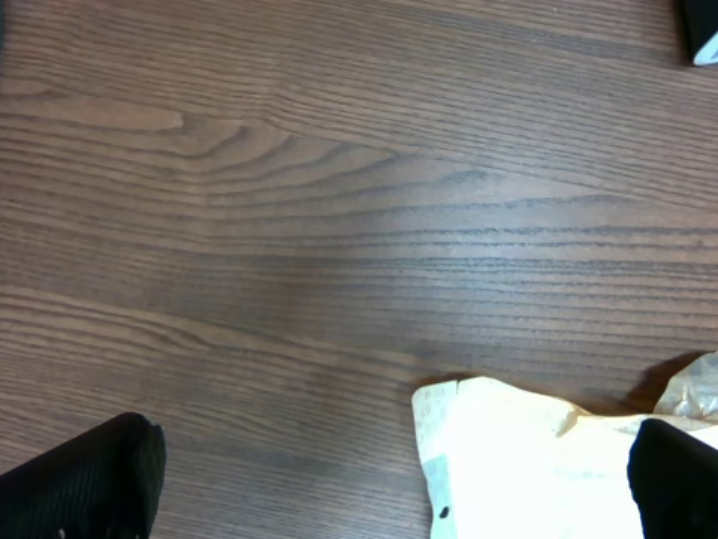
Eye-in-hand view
Input: Find the depth of the surface at (65, 95). Answer in inches.
Output: The surface at (65, 95) has a depth from the camera of 12.1 inches.
Input: please estimate depth for the surface at (222, 42)
Answer in inches.
Output: In camera coordinates, the surface at (222, 42) has a depth of 11.9 inches.
Input: does the surface at (8, 283) sit further than 8.4 inches away from the lens
Output: Yep
Input: How far does the surface at (229, 35) lie from the point of view of this shot (inches)?
Output: Measured from the camera, the surface at (229, 35) is 11.9 inches away.
